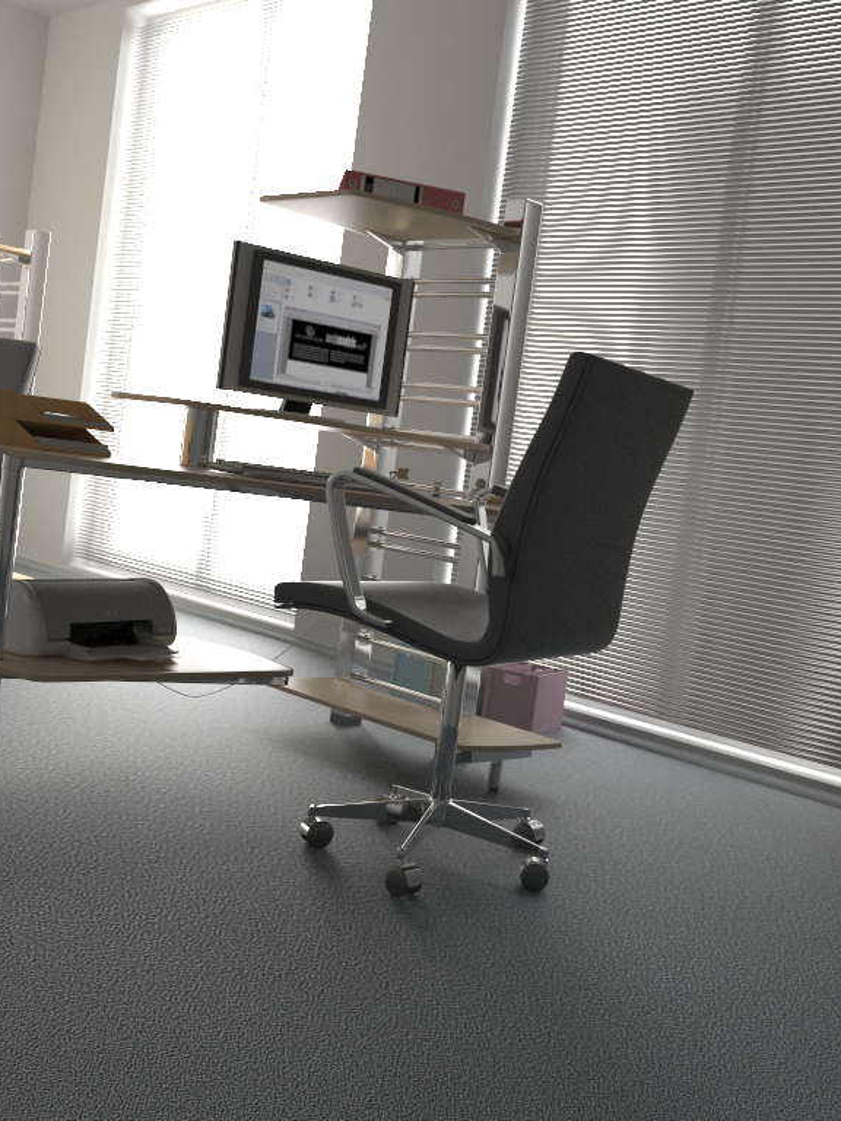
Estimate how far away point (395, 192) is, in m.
3.50
